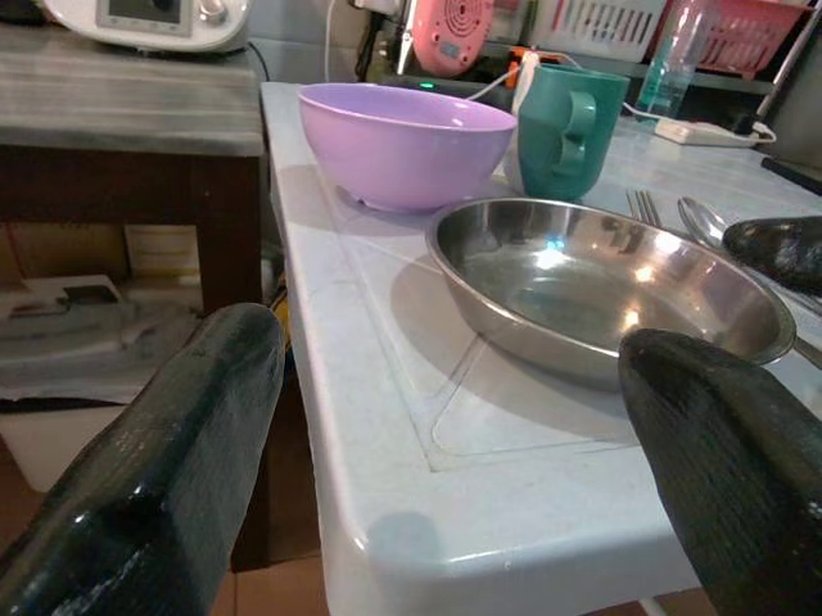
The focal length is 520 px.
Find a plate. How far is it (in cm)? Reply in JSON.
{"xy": [604, 289], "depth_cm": 27.3}
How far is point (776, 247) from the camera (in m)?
0.202
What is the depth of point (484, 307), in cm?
19.8
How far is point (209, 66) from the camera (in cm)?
73.1
